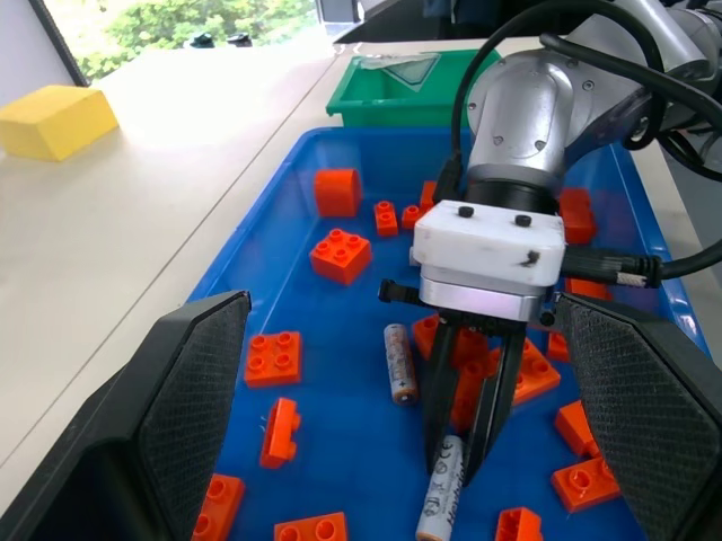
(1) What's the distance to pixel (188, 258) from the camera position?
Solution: 13.7 inches.
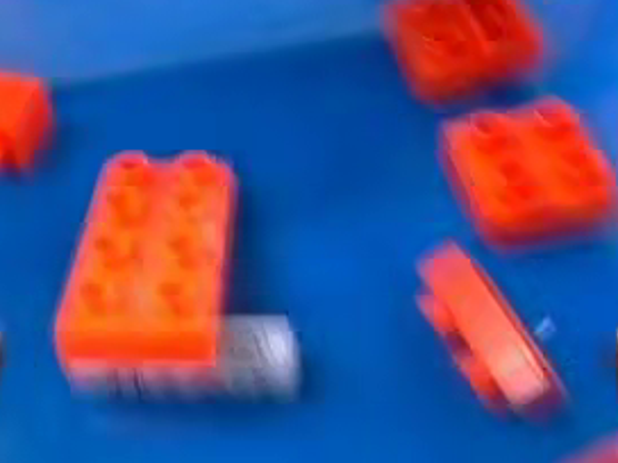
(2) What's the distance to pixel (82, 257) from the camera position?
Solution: 7.4 inches.
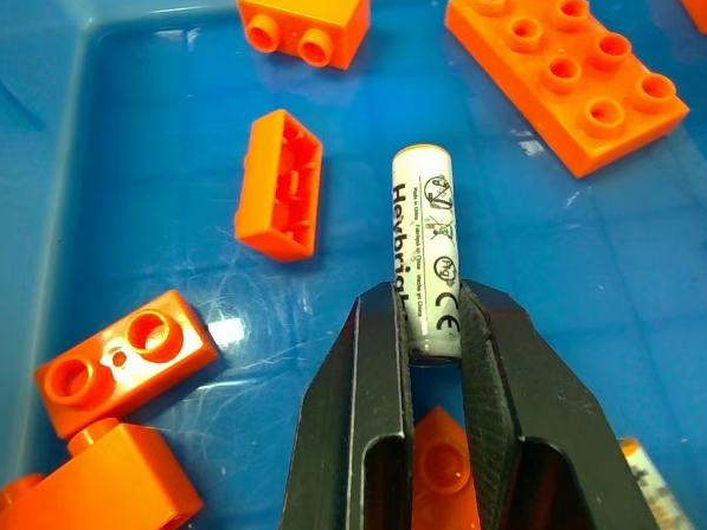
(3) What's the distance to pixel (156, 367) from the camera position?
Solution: 3.8 inches.
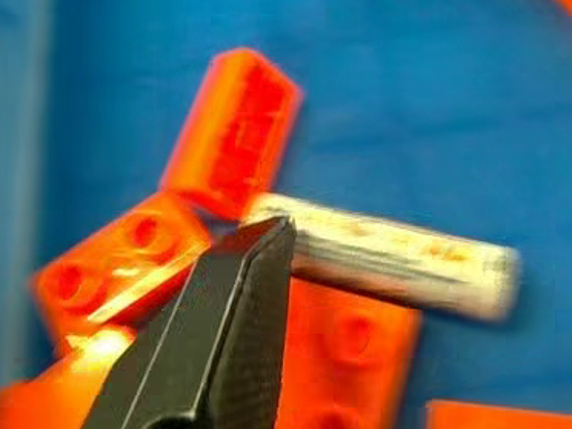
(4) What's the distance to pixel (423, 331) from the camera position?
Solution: 4.5 inches.
